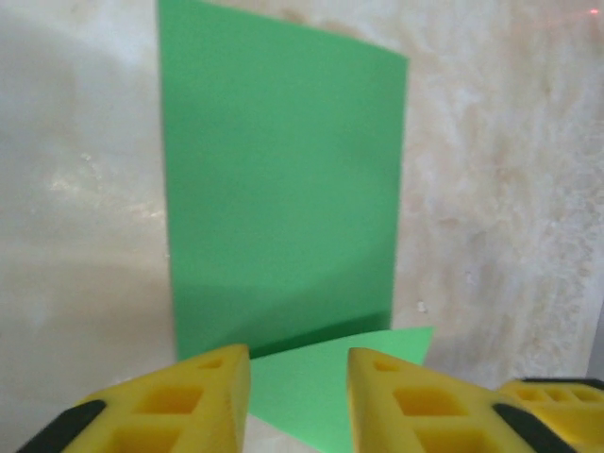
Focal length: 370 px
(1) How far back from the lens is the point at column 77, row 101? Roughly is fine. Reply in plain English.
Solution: The range from the camera to the point at column 77, row 101 is 0.08 m.
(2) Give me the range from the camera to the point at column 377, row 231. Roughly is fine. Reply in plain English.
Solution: The range from the camera to the point at column 377, row 231 is 0.16 m.
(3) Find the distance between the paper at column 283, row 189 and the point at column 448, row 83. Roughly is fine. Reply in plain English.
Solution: A straight line from the paper at column 283, row 189 to the point at column 448, row 83 would be 0.11 m long.
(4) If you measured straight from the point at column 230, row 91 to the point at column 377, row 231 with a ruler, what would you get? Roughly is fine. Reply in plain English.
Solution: The estimated distance from the point at column 377, row 231 to the point at column 230, row 91 is 0.08 m.
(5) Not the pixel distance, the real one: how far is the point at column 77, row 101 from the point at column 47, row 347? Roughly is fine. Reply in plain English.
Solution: The Euclidean distance from the point at column 77, row 101 to the point at column 47, row 347 measures 0.06 m.
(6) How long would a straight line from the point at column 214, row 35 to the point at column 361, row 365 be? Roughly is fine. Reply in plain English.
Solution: A string stretched from the point at column 214, row 35 to the point at column 361, row 365 would measure 0.09 m.
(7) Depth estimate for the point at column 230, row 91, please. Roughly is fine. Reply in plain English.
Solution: The depth at the point at column 230, row 91 is 0.10 m.
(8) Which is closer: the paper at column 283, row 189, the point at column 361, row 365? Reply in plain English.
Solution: Of the two, the paper at column 283, row 189 and the point at column 361, row 365, the one nearest the camera is the point at column 361, row 365.
